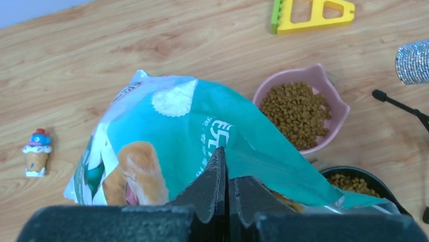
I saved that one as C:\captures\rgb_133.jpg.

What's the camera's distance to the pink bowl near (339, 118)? 14.6 inches
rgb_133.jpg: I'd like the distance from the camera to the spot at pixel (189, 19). 20.5 inches
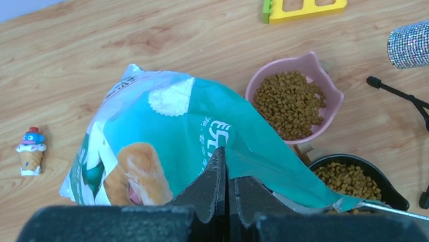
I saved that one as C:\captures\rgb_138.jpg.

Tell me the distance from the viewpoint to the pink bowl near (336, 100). 14.3 inches
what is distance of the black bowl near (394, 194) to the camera 12.8 inches
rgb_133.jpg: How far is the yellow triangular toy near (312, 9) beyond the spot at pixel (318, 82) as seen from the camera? 3.2 inches
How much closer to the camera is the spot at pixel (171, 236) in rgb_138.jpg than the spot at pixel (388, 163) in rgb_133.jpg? 14.2 inches
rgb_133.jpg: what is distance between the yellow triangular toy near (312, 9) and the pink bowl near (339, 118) 8.8 inches
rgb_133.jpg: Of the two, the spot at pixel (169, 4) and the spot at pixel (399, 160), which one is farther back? The spot at pixel (169, 4)
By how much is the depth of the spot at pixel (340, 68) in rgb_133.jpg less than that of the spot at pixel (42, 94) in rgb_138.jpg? 2.9 inches
